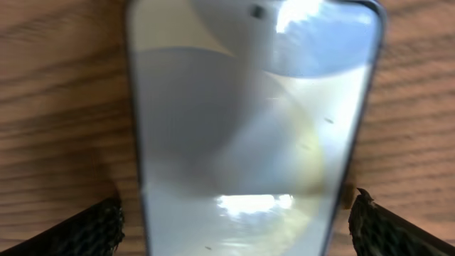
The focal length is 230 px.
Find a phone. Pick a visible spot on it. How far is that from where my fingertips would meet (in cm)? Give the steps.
Where the fingertips would meet: at (225, 210), depth ~ 9.5 cm
Phone: at (252, 68), depth ~ 7.7 cm
Ahead = object depth - fingertip depth = 7.7 - 9.5 = -1.8 cm
Right of the fingertips ~ 0.9 cm
Down from the fingertips ~ -5.4 cm
Distance = sqrt(ahead**2 + right**2 + down**2) = sqrt((-1.8)**2 + 0.9**2 + (-5.4)**2) = 5.8 cm
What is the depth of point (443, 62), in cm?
7.9
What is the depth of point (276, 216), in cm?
10.0
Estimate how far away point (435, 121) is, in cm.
8.6
